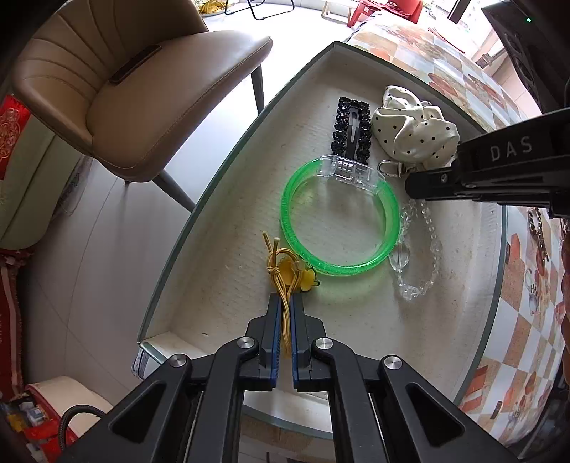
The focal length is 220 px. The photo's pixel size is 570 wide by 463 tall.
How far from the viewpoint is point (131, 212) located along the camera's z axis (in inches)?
28.05

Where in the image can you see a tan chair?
[124,89]

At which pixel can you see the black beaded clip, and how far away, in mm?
(351, 128), 147 mm

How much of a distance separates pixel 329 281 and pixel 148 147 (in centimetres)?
35.4

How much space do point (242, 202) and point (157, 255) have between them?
710 millimetres

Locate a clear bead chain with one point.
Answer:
[417,249]

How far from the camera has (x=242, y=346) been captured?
7.6cm

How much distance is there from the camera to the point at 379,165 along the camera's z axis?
0.487ft

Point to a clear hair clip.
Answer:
(351, 170)

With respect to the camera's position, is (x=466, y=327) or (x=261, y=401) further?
(x=466, y=327)

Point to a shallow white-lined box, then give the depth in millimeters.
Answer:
[228,285], 130 millimeters

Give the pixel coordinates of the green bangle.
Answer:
(338,221)

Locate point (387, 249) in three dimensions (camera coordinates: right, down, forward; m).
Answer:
(0.062, 0.004, 0.126)

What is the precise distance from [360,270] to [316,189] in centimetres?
6.0

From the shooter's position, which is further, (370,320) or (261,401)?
(370,320)

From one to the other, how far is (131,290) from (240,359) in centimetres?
83.5

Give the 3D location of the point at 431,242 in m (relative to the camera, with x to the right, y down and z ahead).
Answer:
(0.109, -0.001, 0.141)

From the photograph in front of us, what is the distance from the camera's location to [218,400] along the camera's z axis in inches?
1.91

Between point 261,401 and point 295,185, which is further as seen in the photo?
point 295,185

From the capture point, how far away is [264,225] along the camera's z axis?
137mm

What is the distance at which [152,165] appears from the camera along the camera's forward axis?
1.004 feet

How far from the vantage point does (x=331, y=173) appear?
14.2 centimetres

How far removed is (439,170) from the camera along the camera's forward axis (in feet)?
0.348
